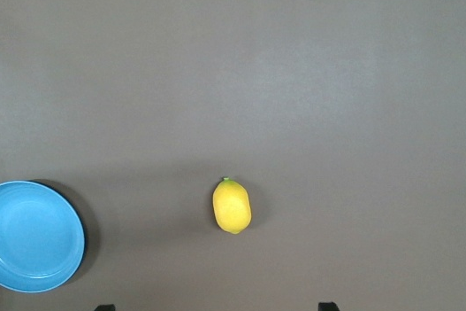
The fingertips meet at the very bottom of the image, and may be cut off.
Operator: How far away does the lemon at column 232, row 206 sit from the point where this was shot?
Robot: 0.534 metres
